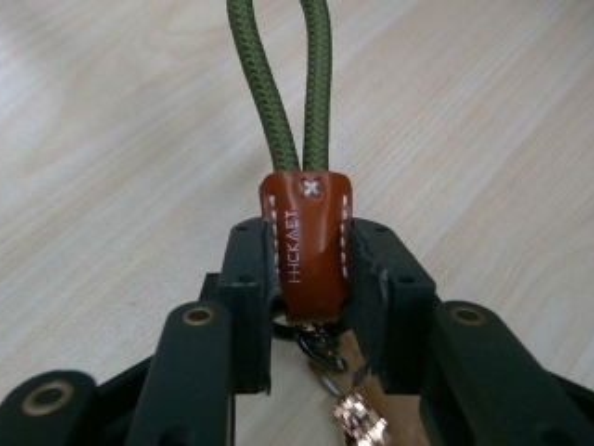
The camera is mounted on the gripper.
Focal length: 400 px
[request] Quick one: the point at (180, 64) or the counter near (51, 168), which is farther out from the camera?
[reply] The point at (180, 64).
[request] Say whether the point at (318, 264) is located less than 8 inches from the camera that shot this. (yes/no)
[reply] Yes.
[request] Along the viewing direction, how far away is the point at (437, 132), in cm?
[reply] Approximately 17.2 centimeters.
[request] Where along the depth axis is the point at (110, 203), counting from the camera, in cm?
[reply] Approximately 14.8 centimeters.
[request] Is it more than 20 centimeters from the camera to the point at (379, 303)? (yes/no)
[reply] No.
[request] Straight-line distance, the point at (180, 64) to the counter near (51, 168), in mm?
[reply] Approximately 69 millimeters.
